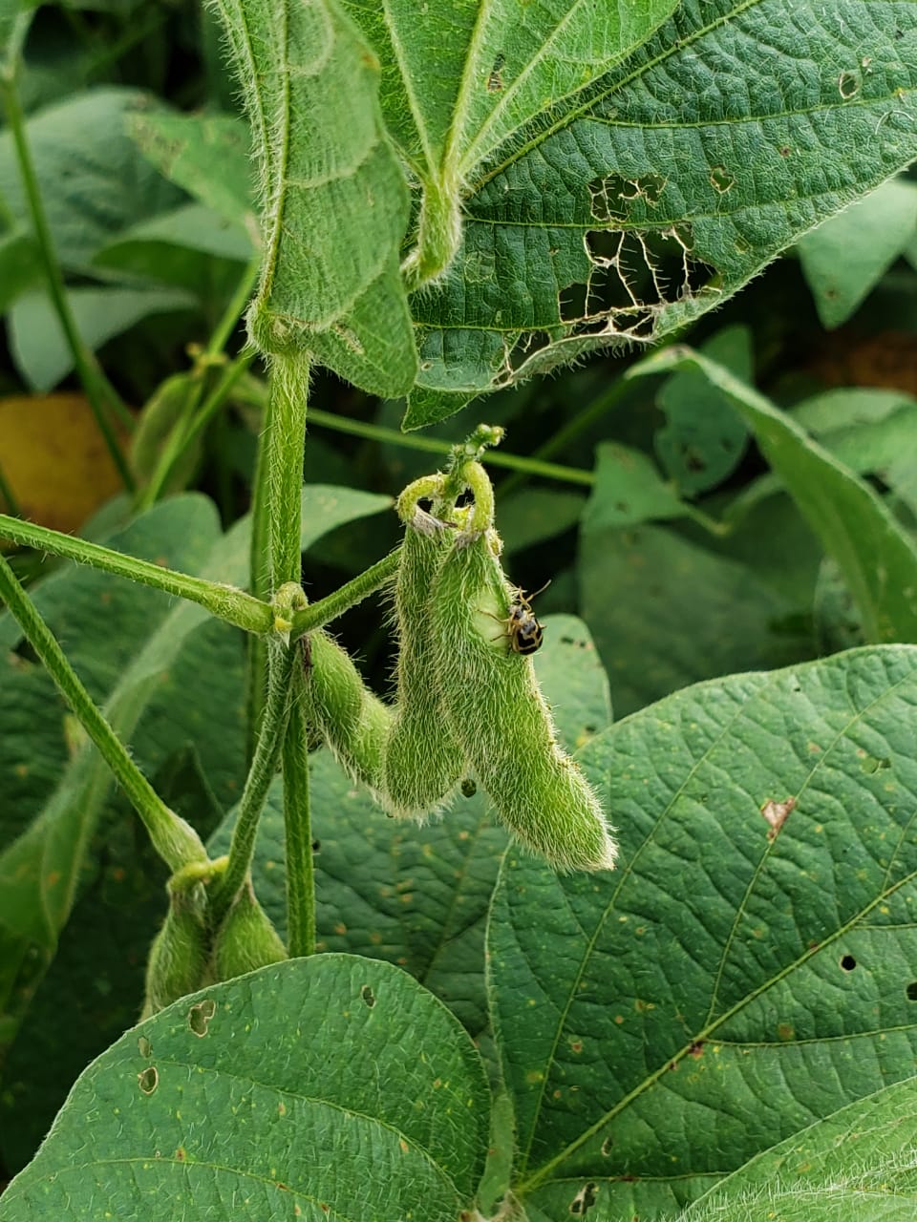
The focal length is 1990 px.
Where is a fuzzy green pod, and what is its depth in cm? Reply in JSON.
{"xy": [507, 715], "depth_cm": 23.5}
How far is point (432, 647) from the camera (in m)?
0.234
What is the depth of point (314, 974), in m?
0.250
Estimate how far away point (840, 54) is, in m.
0.245
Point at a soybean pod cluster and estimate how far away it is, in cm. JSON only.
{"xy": [461, 684], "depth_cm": 23.4}
